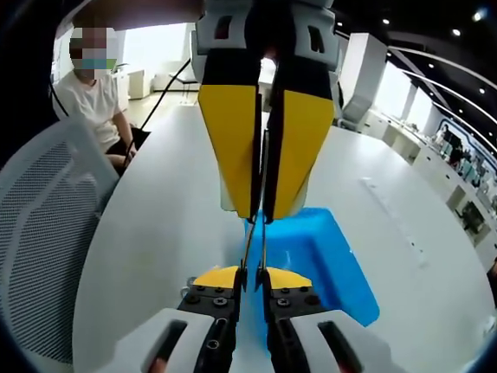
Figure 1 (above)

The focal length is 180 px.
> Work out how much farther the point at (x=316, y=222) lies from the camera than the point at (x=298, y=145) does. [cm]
About 18.6 centimetres.
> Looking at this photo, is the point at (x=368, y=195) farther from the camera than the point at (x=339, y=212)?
Yep.
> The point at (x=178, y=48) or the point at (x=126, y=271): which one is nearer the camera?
The point at (x=126, y=271).
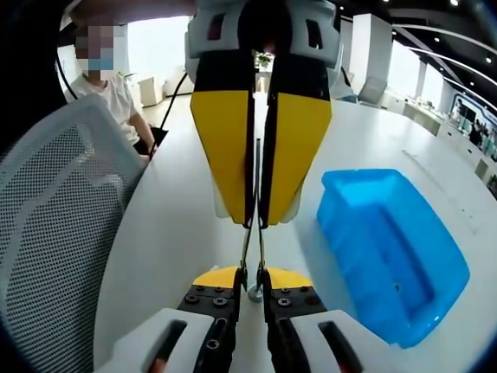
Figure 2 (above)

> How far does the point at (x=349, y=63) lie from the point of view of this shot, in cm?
About 287.4 centimetres.
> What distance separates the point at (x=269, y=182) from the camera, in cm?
About 6.1 centimetres.
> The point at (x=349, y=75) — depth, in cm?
About 252.5 centimetres.
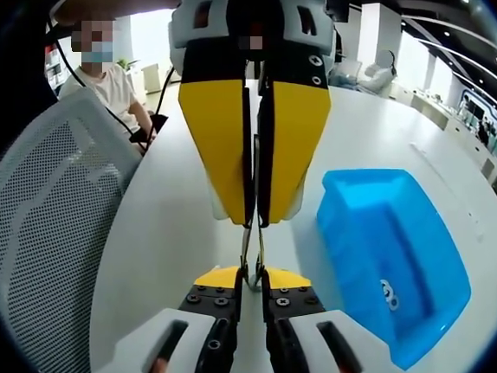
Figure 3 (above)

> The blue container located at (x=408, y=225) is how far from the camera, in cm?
About 14.2 centimetres.
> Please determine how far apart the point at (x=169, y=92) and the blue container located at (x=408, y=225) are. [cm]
About 383.2 centimetres.
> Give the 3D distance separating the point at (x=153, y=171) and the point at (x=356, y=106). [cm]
About 56.6 centimetres.
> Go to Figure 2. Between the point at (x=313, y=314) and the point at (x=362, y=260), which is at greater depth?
The point at (x=362, y=260).
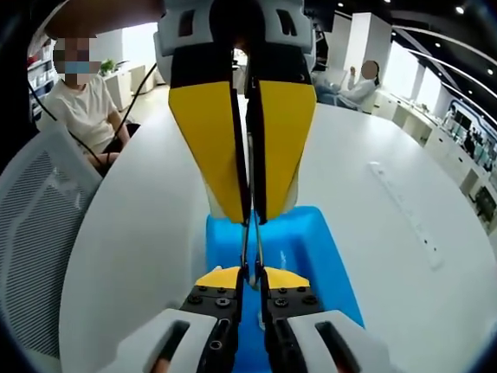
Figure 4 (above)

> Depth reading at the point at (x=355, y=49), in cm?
About 252.9 centimetres.
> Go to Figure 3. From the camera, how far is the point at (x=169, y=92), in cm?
About 301.4 centimetres.
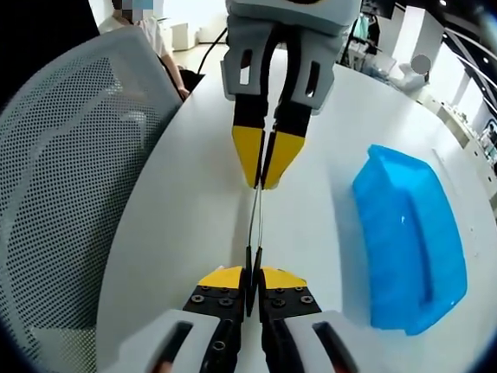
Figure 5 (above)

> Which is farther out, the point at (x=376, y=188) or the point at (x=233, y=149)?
The point at (x=233, y=149).
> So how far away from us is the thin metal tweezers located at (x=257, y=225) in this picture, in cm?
About 14.5 centimetres.
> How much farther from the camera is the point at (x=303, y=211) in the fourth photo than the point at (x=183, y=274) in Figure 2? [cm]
5.7 centimetres.
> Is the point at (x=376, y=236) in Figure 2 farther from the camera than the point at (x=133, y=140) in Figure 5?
Nope.
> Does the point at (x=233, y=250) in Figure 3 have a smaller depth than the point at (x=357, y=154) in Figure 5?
Yep.
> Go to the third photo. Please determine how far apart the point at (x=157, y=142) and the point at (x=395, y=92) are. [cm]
About 364.8 centimetres.
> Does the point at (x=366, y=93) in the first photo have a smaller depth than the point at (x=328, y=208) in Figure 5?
Nope.
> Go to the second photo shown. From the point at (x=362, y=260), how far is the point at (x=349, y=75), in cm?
About 364.0 centimetres.
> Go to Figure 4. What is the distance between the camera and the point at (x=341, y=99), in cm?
About 162.5 centimetres.
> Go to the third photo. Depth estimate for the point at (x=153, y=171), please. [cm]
About 22.8 centimetres.
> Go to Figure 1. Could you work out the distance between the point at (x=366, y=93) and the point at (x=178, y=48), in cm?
About 424.8 centimetres.
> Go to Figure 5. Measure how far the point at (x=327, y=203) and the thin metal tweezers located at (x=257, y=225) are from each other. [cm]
About 7.2 centimetres.
